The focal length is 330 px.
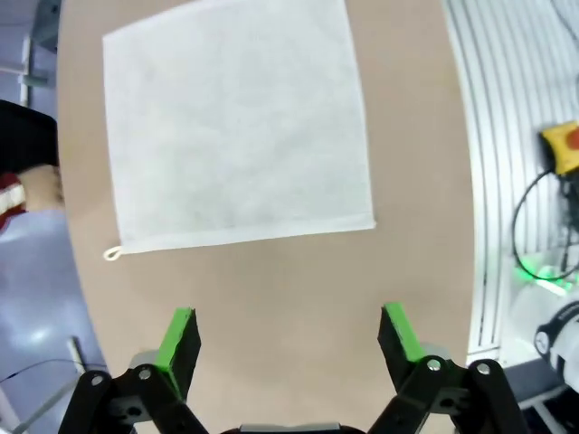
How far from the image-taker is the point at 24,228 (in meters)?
1.54

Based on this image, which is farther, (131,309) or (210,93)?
(131,309)

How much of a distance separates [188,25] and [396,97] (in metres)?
0.29

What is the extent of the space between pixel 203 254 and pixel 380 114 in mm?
286

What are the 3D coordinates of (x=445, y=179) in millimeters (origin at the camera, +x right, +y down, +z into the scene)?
(191, -53, 366)

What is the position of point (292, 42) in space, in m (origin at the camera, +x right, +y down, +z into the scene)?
(0.005, -0.224, 0.365)

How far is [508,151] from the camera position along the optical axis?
0.47 metres

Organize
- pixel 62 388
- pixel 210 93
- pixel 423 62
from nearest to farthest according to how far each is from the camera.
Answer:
pixel 423 62
pixel 210 93
pixel 62 388

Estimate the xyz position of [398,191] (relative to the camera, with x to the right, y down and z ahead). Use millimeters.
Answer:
(132, -38, 378)

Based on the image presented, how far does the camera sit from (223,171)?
15.83 inches

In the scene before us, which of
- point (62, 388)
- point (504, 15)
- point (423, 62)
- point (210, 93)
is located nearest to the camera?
point (423, 62)

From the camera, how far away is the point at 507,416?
0.06 meters

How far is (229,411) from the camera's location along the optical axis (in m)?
0.47

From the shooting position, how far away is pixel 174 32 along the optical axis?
1.248 feet

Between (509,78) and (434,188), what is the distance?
0.31 meters

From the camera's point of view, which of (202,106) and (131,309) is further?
(131,309)

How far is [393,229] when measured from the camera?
38.6 cm

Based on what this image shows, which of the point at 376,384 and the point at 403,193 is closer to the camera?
the point at 403,193

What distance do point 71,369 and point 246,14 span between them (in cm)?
226.8

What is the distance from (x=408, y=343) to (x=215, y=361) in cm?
41.4

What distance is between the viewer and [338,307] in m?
0.41

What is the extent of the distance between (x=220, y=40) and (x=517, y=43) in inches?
20.44

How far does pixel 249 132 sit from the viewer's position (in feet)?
1.28
